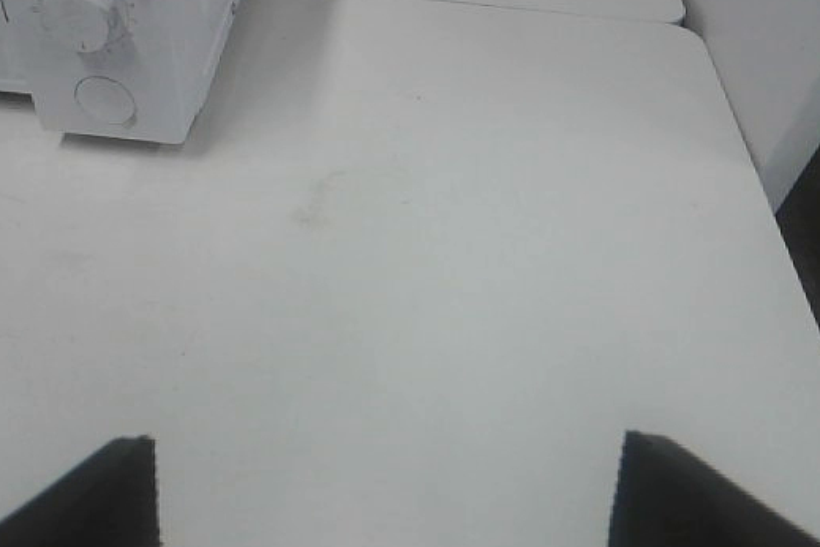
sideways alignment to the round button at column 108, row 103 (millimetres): left: 160
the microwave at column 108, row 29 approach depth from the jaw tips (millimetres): 347
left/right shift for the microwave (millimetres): left: 142
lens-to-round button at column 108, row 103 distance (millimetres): 477
